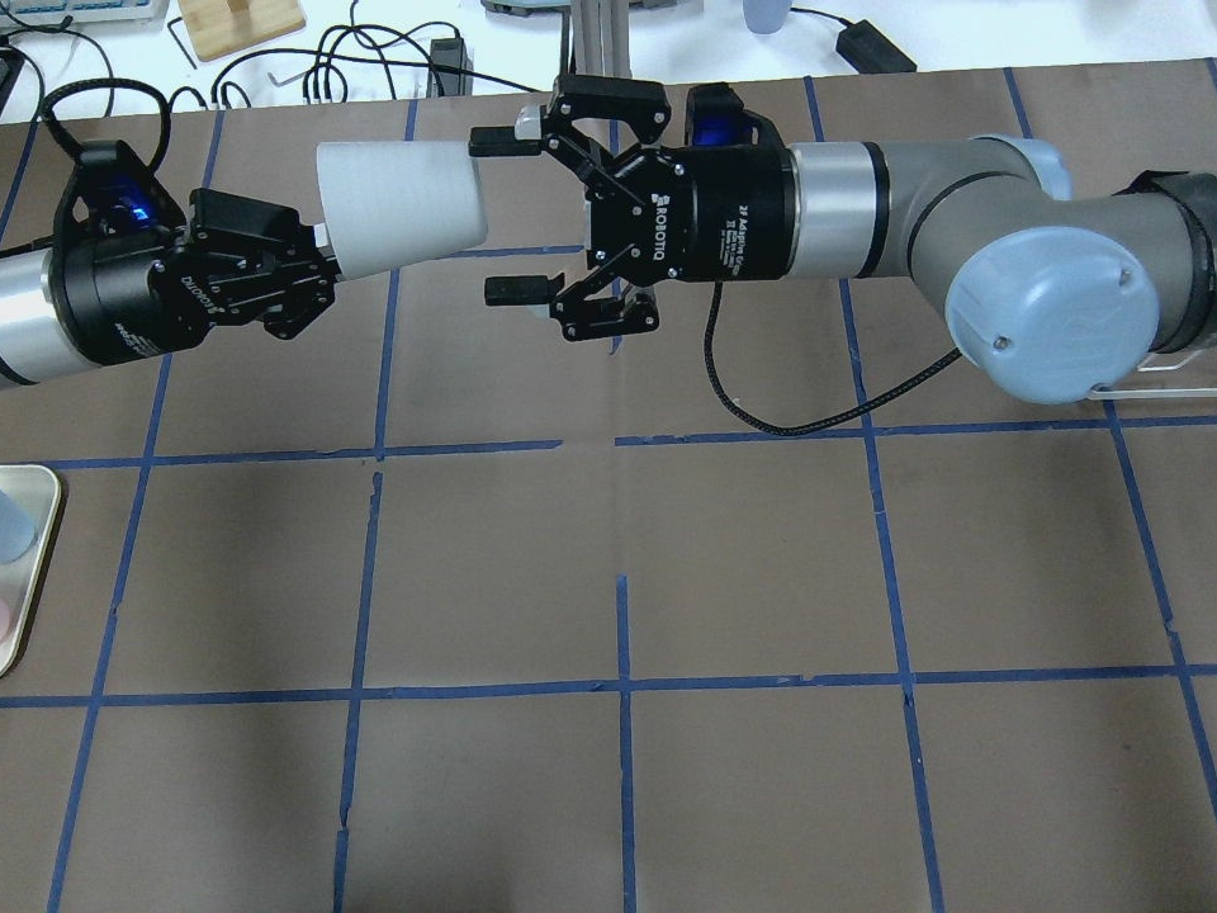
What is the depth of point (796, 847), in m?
0.720
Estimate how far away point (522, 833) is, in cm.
74.1
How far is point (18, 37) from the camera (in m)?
1.293
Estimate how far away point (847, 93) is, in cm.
105.0
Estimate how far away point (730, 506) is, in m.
0.847
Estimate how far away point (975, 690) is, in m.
0.766
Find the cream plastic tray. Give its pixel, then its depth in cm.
(37, 488), 89.6 cm
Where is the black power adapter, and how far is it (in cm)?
(870, 51), 115.3 cm
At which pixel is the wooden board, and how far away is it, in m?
(216, 28), 1.262 m
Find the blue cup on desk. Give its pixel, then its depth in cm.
(763, 17), 118.7 cm
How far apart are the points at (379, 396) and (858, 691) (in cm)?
54.7
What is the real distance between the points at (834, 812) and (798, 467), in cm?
31.2
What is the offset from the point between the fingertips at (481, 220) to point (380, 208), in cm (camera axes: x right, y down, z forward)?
-5.1, 0.0, -2.2
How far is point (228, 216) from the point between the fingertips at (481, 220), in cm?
13.9
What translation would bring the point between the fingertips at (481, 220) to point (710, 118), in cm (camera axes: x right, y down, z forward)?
13.4, -7.0, 3.3
